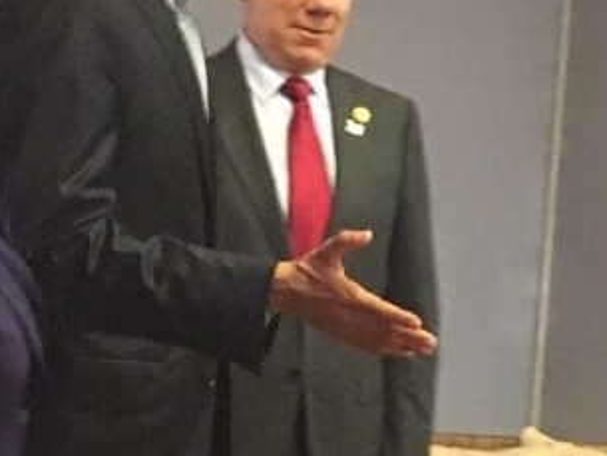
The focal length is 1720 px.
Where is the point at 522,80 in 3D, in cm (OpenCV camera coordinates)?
(54, -37, 425)

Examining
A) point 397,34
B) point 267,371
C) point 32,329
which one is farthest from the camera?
point 397,34

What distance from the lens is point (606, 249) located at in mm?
4196

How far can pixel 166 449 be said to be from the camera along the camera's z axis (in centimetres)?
192

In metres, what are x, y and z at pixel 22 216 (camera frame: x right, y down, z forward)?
(-0.29, -0.01, 1.85)

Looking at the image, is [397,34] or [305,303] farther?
[397,34]

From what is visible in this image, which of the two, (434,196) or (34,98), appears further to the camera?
(434,196)

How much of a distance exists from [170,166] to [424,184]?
59 centimetres

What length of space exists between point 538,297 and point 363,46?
0.77 metres

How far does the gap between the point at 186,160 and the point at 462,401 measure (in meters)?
2.43

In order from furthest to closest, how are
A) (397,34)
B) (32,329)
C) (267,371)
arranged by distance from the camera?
1. (397,34)
2. (267,371)
3. (32,329)

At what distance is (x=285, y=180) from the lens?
89.1 inches

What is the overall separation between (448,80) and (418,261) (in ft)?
5.98

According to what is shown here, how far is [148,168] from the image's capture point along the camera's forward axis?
75.9 inches

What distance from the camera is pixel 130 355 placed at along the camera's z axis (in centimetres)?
190

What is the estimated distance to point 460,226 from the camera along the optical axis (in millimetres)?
4230

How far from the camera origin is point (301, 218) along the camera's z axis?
226cm

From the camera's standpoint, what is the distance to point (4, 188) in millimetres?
1882

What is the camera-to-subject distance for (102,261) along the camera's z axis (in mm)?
1807

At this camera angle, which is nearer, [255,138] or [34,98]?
[34,98]

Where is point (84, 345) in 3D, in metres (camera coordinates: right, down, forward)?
(-0.24, 0.13, 1.89)

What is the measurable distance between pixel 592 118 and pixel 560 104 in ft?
0.31

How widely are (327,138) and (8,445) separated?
0.81 meters
